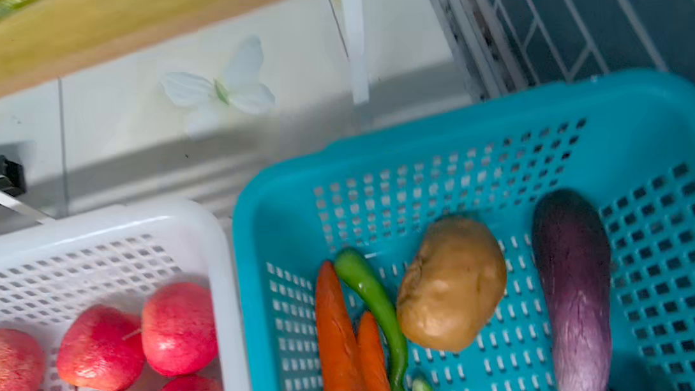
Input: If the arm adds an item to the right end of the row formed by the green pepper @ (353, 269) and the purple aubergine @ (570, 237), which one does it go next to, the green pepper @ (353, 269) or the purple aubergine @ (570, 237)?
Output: The purple aubergine
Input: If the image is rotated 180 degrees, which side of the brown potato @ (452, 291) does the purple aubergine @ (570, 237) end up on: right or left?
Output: Left
